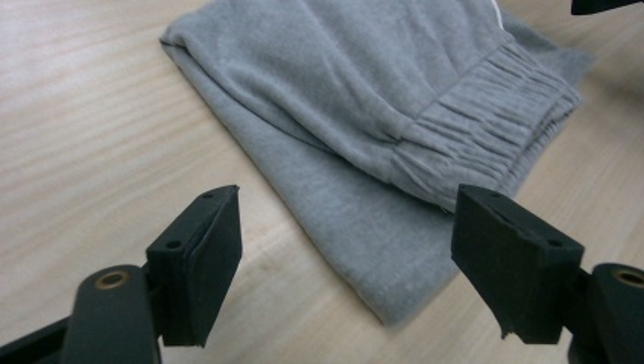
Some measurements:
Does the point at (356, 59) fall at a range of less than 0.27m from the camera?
Yep
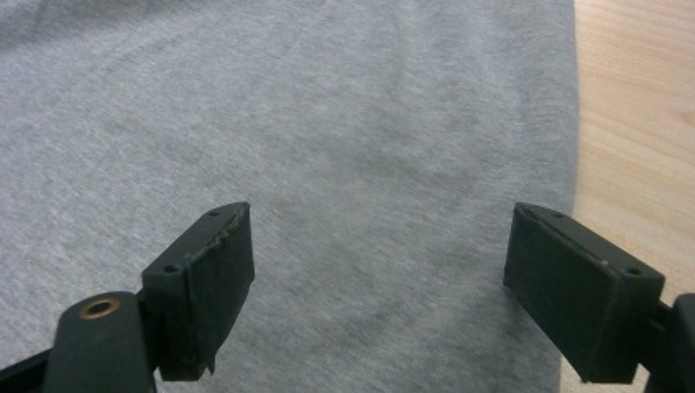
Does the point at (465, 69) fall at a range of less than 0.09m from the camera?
Nope
